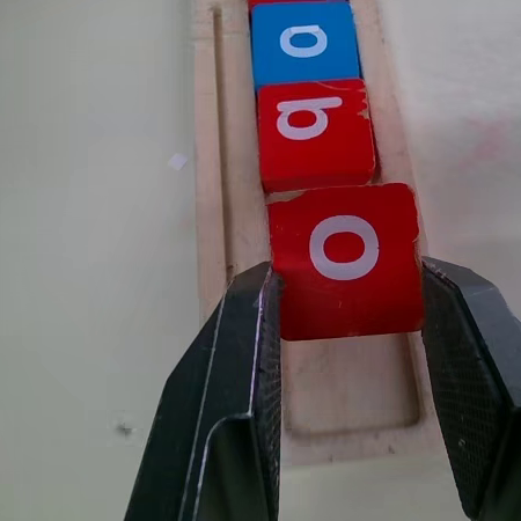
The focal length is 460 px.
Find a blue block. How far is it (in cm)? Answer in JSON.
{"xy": [316, 34], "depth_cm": 13.5}
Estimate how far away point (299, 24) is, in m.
0.137
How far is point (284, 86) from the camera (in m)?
0.129
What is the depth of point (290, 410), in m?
0.104
